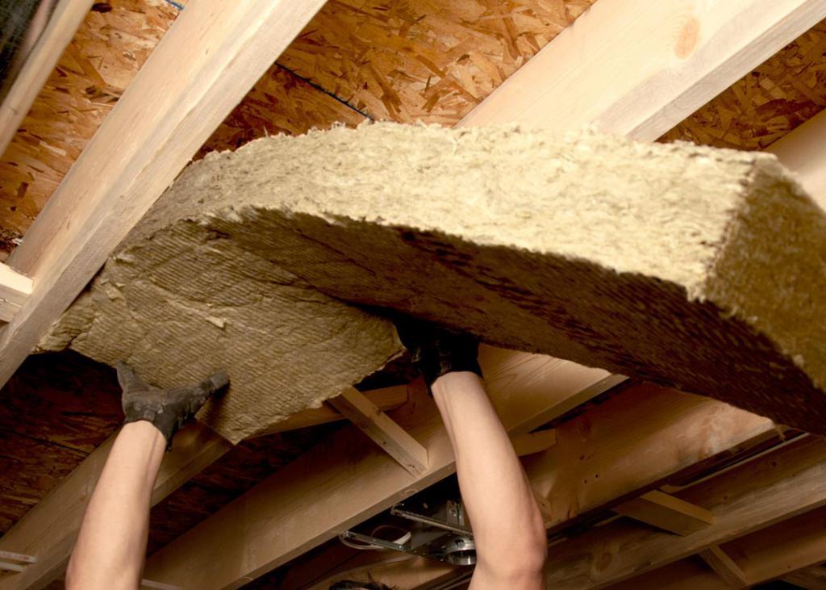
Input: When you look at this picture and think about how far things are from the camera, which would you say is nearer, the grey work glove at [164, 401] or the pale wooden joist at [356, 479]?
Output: grey work glove
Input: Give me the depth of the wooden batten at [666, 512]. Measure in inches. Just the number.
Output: 99.2
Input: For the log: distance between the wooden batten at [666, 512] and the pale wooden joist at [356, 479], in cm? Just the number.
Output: 61.2
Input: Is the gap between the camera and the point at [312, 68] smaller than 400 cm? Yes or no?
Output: Yes.
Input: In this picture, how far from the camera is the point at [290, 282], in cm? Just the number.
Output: 178.3
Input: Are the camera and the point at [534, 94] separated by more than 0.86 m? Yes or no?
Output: Yes.
